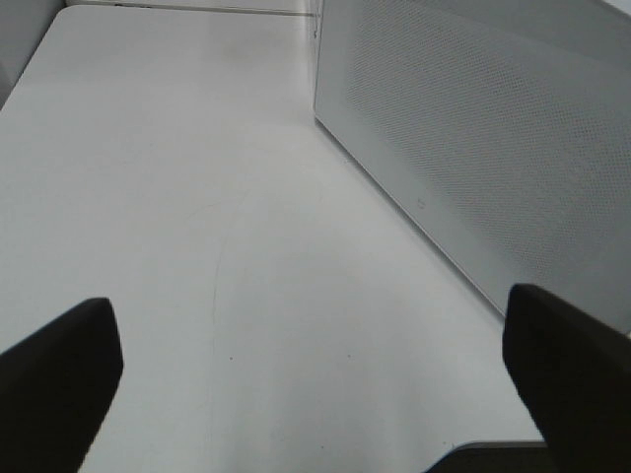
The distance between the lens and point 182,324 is 39 centimetres.
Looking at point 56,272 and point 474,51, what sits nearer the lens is point 474,51.
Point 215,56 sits 63 centimetres from the camera.
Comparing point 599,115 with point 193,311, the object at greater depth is point 193,311.
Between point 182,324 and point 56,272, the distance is 12 centimetres.
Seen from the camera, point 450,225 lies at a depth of 42 centimetres.
